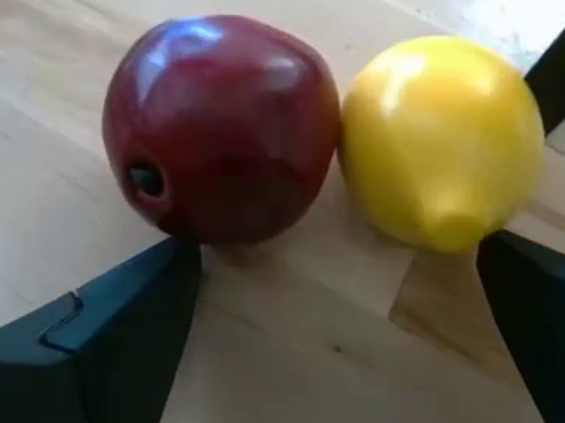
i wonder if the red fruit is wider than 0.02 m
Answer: Yes.
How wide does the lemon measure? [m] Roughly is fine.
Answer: 0.04 m.
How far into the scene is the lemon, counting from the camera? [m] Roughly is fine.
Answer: 0.09 m.
